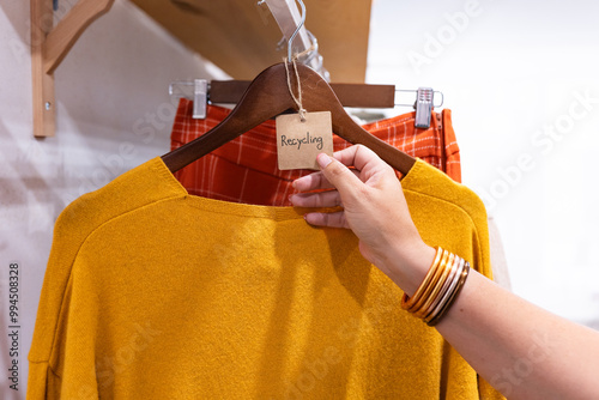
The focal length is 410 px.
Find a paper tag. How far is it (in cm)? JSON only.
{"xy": [303, 139], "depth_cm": 39.6}
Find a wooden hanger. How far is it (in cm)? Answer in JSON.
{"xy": [274, 104], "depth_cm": 39.7}
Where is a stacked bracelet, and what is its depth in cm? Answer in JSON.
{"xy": [437, 288], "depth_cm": 34.1}
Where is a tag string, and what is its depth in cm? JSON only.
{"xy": [298, 83], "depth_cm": 39.1}
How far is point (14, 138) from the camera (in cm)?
45.6
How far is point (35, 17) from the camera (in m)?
0.458
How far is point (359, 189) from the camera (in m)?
0.359
